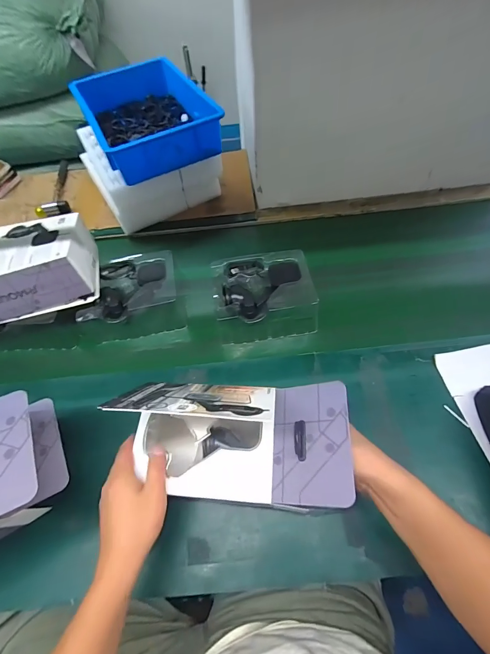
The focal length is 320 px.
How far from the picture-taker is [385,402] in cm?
55.6

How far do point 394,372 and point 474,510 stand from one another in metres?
0.223

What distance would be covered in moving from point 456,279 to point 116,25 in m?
2.451

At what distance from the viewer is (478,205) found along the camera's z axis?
802 millimetres

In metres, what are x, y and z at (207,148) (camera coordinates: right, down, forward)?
(-0.088, -0.420, 0.762)

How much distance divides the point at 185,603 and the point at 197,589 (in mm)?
459

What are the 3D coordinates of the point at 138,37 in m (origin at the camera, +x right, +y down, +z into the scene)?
(-0.674, -1.826, 2.039)

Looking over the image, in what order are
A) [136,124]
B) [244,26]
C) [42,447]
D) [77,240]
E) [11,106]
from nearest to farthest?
[42,447] → [77,240] → [136,124] → [244,26] → [11,106]

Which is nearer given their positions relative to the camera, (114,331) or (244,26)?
(114,331)

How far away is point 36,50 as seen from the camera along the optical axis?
140.5cm

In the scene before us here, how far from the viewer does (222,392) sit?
0.440m

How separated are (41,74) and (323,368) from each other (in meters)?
1.837

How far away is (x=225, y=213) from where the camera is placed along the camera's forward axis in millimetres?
870

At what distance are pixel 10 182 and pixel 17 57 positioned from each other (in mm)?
864

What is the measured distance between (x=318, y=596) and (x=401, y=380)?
1.200 feet

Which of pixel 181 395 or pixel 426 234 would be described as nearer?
pixel 181 395

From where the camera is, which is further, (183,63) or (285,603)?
(183,63)

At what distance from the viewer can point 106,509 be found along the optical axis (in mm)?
387

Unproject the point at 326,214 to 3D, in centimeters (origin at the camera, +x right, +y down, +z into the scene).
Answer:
(21.3, -29.4, 84.5)

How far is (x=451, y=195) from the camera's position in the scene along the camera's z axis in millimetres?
846

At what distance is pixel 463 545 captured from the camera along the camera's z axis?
1.079 feet

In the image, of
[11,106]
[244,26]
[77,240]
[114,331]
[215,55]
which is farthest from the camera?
[215,55]

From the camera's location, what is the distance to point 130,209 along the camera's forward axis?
0.798 m
